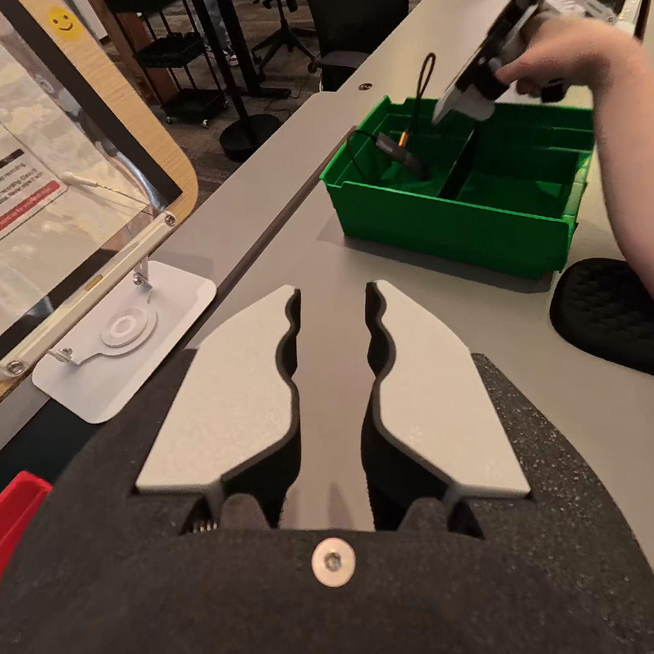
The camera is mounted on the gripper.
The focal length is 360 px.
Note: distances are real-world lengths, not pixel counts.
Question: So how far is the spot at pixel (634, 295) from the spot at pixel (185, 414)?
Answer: 459 mm

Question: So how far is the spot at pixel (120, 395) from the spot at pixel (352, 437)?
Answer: 283 mm

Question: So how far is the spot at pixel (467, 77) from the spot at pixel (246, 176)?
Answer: 410 mm

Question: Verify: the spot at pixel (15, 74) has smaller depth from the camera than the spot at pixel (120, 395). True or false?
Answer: true

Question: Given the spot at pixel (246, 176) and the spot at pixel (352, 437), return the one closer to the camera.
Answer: the spot at pixel (352, 437)

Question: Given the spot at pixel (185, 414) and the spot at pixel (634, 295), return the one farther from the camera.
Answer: the spot at pixel (634, 295)

